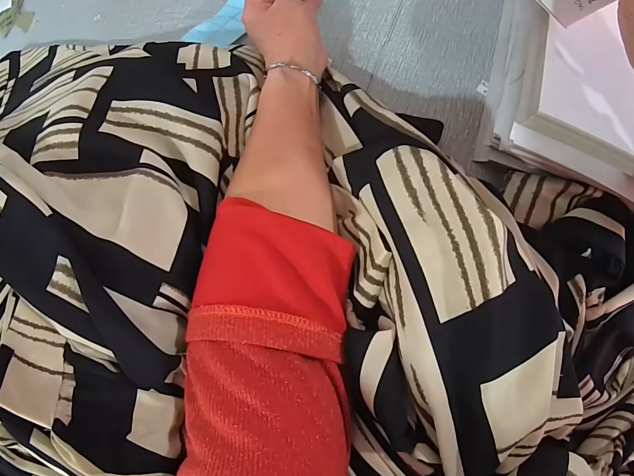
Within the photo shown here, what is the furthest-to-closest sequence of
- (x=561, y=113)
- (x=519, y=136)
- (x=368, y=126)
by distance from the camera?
(x=368, y=126) → (x=519, y=136) → (x=561, y=113)

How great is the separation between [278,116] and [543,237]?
21.8 centimetres

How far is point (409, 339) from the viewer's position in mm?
205

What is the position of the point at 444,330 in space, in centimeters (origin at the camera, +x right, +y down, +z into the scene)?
(7.0, 5.0, 20.1)

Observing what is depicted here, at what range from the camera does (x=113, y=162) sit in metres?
0.25

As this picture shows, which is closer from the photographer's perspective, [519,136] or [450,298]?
[450,298]

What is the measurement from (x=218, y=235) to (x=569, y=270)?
0.786 feet

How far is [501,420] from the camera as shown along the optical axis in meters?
0.17

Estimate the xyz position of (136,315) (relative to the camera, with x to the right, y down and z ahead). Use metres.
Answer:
(-0.106, 0.041, 0.206)

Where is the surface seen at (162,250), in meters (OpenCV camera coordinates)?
(-0.096, 0.005, 0.227)

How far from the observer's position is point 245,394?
0.599 feet

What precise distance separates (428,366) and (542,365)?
0.210ft

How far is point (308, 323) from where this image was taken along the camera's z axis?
0.21 m

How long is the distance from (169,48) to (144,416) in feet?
0.97

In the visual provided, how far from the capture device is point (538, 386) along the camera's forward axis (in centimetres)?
16.9

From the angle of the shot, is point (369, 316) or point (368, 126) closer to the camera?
point (369, 316)

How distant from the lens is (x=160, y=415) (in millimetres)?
203

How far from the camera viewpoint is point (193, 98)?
0.900 feet

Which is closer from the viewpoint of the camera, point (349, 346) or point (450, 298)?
point (450, 298)

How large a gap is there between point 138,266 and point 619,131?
31.5 centimetres

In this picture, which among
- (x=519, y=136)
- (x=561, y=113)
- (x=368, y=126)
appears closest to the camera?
(x=561, y=113)

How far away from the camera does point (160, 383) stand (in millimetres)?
206

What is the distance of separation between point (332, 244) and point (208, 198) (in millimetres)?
95
